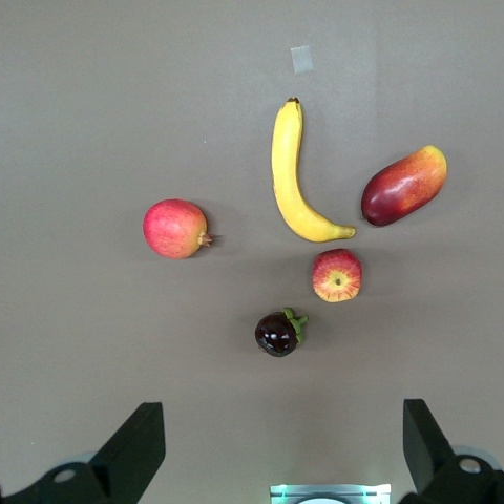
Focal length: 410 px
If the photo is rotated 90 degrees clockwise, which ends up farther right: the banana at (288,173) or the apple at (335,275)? The banana
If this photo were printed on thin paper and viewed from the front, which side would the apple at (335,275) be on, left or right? Right
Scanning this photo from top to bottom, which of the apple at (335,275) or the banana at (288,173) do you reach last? The apple
